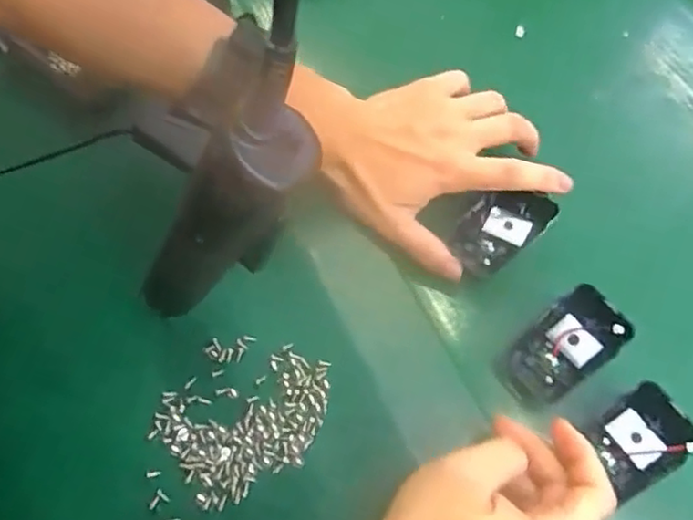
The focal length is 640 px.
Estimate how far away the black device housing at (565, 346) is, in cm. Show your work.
Edges: (512, 396), (611, 306)
Actual size ~ 8.1 cm
Size in pixels = sqrt((611 - 512)**2 + (396 - 306)**2) = 134 px
Distance from the camera = focal length * actual size / size in pixels = 640 * 8.1 / 134 = 38.7 cm
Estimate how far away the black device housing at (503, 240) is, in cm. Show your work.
Edges: (464, 272), (550, 198)
Actual size ~ 7.5 cm
Size in pixels = sqrt((550 - 464)**2 + (272 - 198)**2) = 113 px
Distance from the camera = focal length * actual size / size in pixels = 640 * 7.5 / 113 = 42.5 cm
